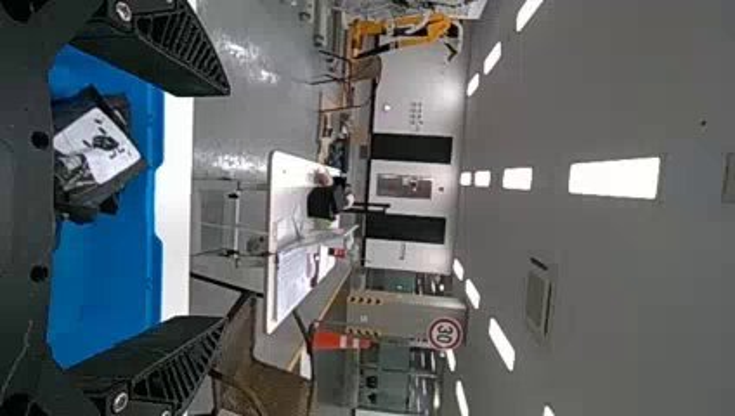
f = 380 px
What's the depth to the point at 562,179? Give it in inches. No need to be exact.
About 150 in.
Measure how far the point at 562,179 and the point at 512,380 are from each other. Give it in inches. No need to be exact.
About 109 in.
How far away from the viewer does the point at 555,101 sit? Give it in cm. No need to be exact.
Depth: 411 cm.
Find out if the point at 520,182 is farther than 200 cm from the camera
Yes
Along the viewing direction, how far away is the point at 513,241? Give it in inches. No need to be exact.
The point at 513,241 sits about 203 in away.
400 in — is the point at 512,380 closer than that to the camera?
Yes
